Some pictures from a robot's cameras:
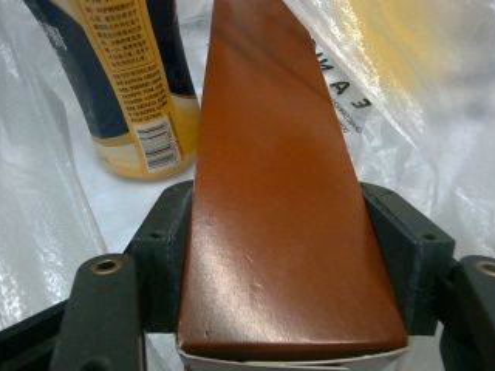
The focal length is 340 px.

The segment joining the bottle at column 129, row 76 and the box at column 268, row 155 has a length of 6.7 cm.
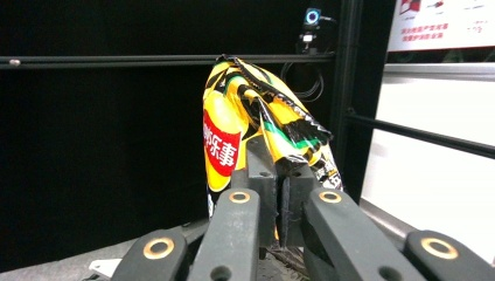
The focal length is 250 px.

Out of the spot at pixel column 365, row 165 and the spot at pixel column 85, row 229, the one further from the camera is the spot at pixel column 365, row 165.
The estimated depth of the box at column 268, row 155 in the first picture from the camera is 9.9 cm.
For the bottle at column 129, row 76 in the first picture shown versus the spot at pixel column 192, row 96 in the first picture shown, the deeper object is the spot at pixel column 192, row 96 in the first picture shown.
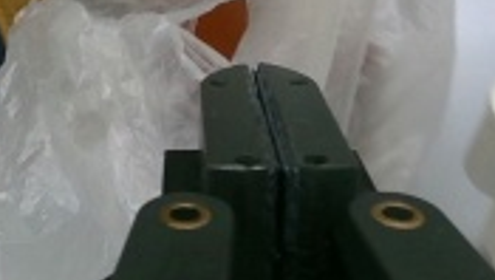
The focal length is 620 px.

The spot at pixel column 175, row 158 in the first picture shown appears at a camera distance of 16.9 cm.
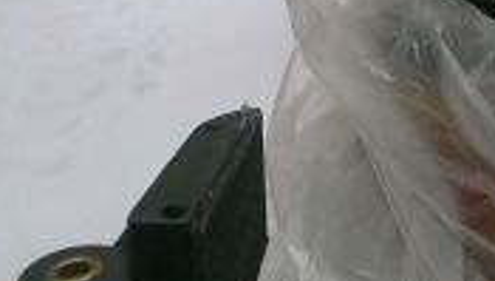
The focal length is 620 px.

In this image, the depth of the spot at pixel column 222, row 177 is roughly 8.6 cm.
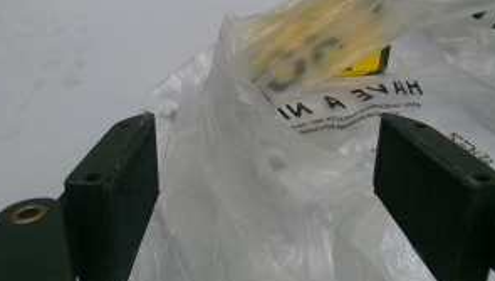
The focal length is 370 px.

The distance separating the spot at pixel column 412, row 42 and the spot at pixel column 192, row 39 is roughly 17.0 cm.
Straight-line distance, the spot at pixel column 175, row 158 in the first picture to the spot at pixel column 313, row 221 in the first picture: 10.2 cm.
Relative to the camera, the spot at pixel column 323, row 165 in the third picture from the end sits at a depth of 8.1 cm.
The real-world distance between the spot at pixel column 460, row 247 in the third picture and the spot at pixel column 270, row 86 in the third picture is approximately 4.8 cm.
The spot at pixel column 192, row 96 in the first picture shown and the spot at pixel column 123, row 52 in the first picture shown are 4.8 cm apart.
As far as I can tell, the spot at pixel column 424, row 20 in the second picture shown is 121.9 cm from the camera.
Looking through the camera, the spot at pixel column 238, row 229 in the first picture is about 8.2 cm away.
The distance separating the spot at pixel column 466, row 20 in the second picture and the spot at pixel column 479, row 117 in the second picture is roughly 42.1 cm.
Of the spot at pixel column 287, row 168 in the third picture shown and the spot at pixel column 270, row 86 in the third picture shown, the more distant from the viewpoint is the spot at pixel column 270, row 86 in the third picture shown.
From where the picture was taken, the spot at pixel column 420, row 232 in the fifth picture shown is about 8.3 cm away.
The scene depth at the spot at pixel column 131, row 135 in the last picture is 8.1 cm.
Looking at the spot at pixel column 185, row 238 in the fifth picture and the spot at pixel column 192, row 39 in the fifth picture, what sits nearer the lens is the spot at pixel column 185, row 238 in the fifth picture.
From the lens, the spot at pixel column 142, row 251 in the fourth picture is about 7.6 cm away.
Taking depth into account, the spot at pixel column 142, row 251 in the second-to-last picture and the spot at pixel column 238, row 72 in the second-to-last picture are 22.6 cm apart.
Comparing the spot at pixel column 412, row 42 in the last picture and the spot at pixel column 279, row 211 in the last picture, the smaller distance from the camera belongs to the spot at pixel column 279, row 211 in the last picture.
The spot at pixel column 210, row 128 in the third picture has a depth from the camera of 9.0 cm.
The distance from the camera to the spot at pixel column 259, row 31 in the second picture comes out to 124.5 cm.
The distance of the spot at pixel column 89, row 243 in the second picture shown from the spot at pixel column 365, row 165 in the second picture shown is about 149.7 cm.
